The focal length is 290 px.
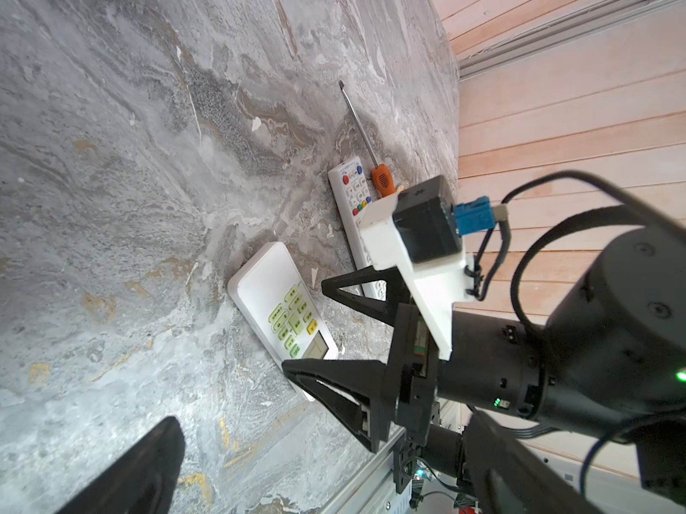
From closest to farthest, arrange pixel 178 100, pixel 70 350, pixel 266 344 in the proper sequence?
1. pixel 70 350
2. pixel 178 100
3. pixel 266 344

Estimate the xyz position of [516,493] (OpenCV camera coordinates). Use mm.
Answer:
(42, 54, 72)

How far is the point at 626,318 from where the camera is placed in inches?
4.62

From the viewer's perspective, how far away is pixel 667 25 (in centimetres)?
60.9

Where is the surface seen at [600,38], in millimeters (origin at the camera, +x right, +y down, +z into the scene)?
(537, -427, 659)

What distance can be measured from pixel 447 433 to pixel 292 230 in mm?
432

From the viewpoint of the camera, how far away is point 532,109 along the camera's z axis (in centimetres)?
72.2

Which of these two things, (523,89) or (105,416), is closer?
(105,416)

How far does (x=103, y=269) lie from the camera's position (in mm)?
139

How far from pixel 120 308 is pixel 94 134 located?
0.274 ft

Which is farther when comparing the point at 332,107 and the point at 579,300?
the point at 332,107

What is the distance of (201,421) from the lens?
181mm

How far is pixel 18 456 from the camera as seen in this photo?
112 mm

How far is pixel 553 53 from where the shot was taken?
2.303 ft

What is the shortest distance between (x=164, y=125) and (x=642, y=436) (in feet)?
1.05

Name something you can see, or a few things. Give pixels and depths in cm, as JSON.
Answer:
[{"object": "orange-handled screwdriver", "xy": [381, 178], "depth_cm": 36.3}]

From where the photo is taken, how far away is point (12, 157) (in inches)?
4.46

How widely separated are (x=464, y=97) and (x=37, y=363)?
0.93 m
